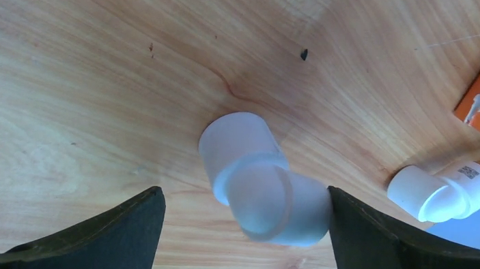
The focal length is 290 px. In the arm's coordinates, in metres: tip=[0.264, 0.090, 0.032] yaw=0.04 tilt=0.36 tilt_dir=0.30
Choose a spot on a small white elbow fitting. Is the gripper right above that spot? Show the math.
Small white elbow fitting: at (257, 179)
Where the gripper would land: (231, 192)
Offset right in the image ≈ 0.006 m
Offset up in the image ≈ 0.029 m
Image right, in the arm's axes = (cos(yaw), sin(yaw)) = (cos(0.04), sin(0.04)) = (0.999, 0.040)
Image up, in the arm's axes = (-sin(yaw), cos(yaw)) = (-0.040, 0.999)
Move = offset right · image right + offset up · image up = 0.006 · (0.999, 0.040) + 0.029 · (-0.040, 0.999) = (0.005, 0.029) m
Goal = tip + move = (0.264, 0.090) + (0.005, 0.029) = (0.269, 0.119) m
Distance to move = √(0.005² + 0.029²) = 0.029 m
Lined up (within 0.02 m)? 0.029 ≥ 0.02, so no
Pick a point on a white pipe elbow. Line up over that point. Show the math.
White pipe elbow: at (442, 193)
Where the gripper would land: (231, 192)
Offset right in the image ≈ 0.152 m
Offset up in the image ≈ -0.050 m
Image right, in the arm's axes = (cos(yaw), sin(yaw)) = (cos(0.04), sin(0.04)) = (0.999, 0.040)
Image up, in the arm's axes = (-sin(yaw), cos(yaw)) = (-0.040, 0.999)
Move = offset right · image right + offset up · image up = 0.152 · (0.999, 0.040) + (-0.050) · (-0.040, 0.999) = (0.154, -0.044) m
Goal = tip + move = (0.264, 0.090) + (0.154, -0.044) = (0.418, 0.046) m
Distance to move = √(0.154² + (-0.044)²) = 0.160 m
Already lined up (within 0.02 m)? 0.160 ≥ 0.02, so no
